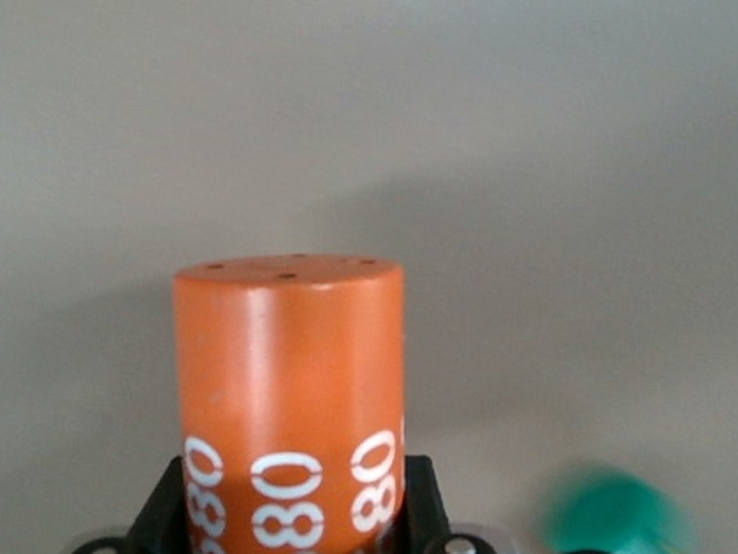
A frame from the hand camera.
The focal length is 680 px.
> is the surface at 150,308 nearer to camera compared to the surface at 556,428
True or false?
true
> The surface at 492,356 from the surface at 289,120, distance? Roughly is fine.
10 cm
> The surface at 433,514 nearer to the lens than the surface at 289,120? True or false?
true
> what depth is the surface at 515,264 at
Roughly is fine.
22 cm
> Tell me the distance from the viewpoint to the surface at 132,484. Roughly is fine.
21 cm
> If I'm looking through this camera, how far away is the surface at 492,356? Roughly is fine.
22 cm
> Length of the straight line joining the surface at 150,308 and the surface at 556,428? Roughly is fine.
14 cm
